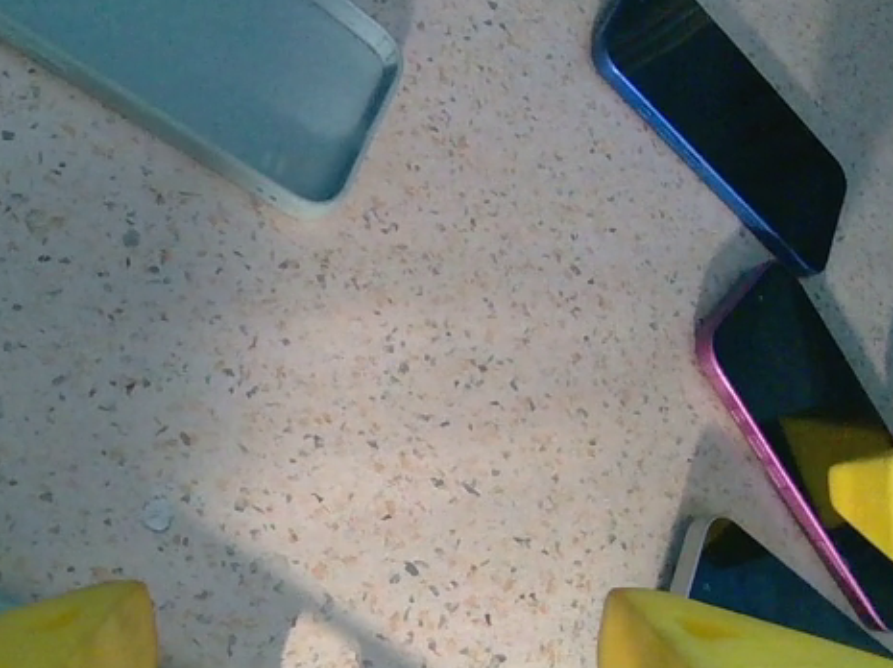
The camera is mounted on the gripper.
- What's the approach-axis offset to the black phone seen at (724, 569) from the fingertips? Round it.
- 13cm
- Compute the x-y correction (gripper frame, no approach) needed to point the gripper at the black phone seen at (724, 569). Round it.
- right 12cm, down 11cm
